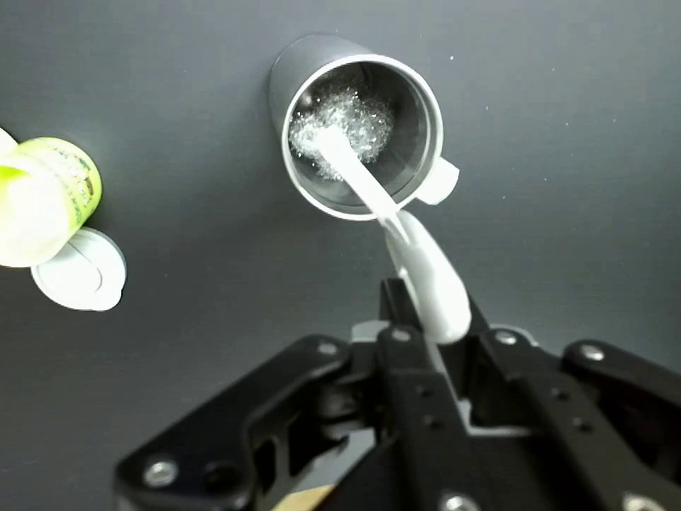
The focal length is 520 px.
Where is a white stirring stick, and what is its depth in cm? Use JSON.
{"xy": [435, 277], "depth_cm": 15.1}
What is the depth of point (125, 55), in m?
0.447
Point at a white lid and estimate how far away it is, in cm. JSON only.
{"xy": [86, 274], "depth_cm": 50.6}
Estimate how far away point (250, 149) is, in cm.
49.1
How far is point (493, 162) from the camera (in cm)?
52.5
